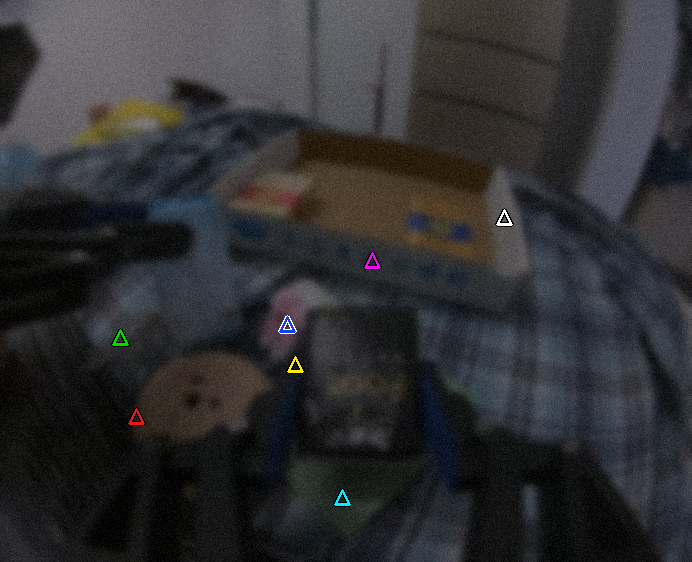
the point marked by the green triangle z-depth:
131 millimeters
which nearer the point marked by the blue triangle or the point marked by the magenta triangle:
the point marked by the blue triangle
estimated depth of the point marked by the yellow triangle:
113 millimeters
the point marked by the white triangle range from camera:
234 millimeters
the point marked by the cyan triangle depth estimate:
109 millimeters
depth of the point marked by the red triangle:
114 millimeters
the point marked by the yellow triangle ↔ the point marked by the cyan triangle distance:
66 millimeters
